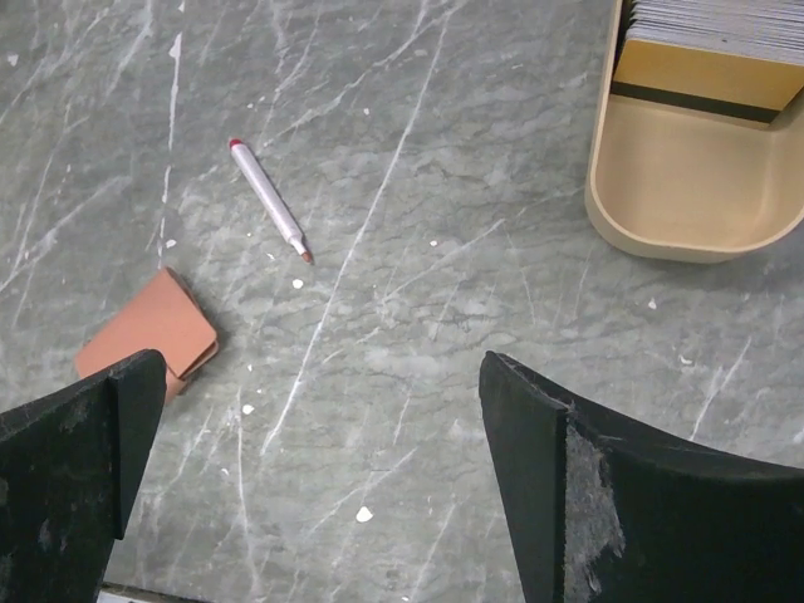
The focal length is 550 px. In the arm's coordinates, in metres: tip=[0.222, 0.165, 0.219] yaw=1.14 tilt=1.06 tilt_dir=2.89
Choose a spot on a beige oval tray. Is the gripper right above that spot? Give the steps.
Beige oval tray: pixel (699, 189)
Going straight down, the gripper lands at: (437, 378)
Gap right in the picture ≈ 0.155 m
Gap up in the picture ≈ 0.108 m
Picture right, in the arm's axes = (cos(yaw), sin(yaw)) = (cos(1.14), sin(1.14)) = (0.418, 0.909)
Picture up, in the arm's axes = (-sin(yaw), cos(yaw)) = (-0.909, 0.418)
Move = gap right × picture right + gap up × picture up = 0.155 × (0.418, 0.909) + 0.108 × (-0.909, 0.418) = (-0.033, 0.186) m
Goal = tip + move = (0.222, 0.165) + (-0.033, 0.186) = (0.189, 0.351) m
Distance to move = √((-0.033)² + 0.186²) = 0.189 m
Lined up (within 0.02 m)? 0.189 ≥ 0.02, so no
